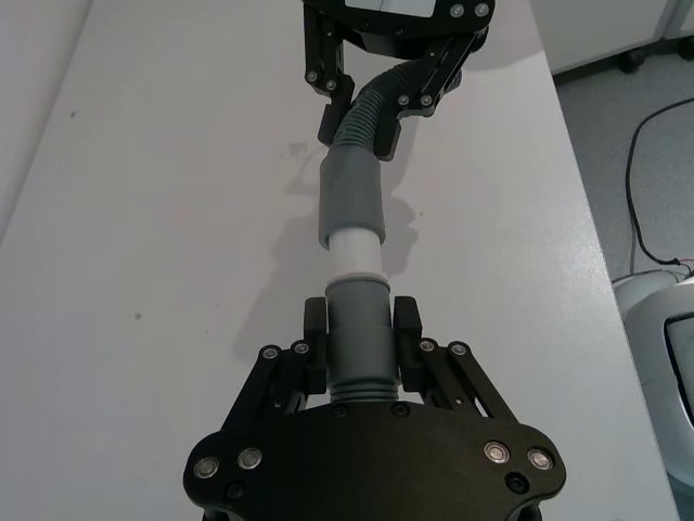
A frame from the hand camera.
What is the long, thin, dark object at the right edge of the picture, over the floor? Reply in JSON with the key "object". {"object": "black cable"}
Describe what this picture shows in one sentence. Two black robot grippers hold grey hose pieces on either side of a white tube section, above a pale flat surface.
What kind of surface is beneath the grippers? A plain, pale tabletop
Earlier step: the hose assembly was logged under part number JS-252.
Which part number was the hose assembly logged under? JS-252
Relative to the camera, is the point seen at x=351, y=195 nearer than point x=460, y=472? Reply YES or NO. NO
